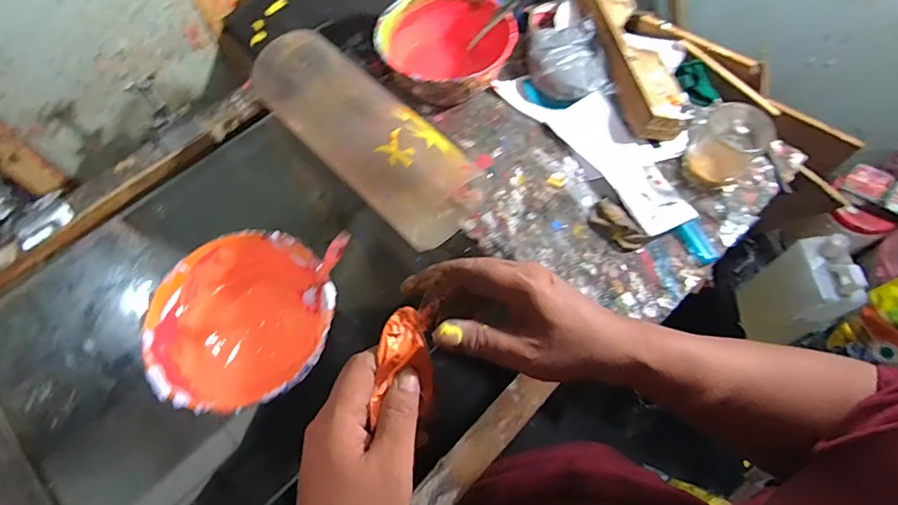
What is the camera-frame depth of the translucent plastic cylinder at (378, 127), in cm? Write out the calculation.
Edge pixels: (267, 44), (461, 226)
Actual span across the line of sight ~ 32.9 cm
Span in pixels = sqrt((461 - 267)**2 + (226 - 44)**2) = 266 px
Focal length ~ 490 px
Depth = focal length * actual span / span in pixels = 490 * 32.9 / 266 = 60.6 cm
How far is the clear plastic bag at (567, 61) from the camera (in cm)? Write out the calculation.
Edge pixels: (528, 71), (604, 54)
Actual span across the line of sight ~ 10.8 cm
Span in pixels = sqrt((604 - 528)**2 + (71 - 54)**2) = 78 px
Depth = focal length * actual span / span in pixels = 490 * 10.8 / 78 = 67.8 cm
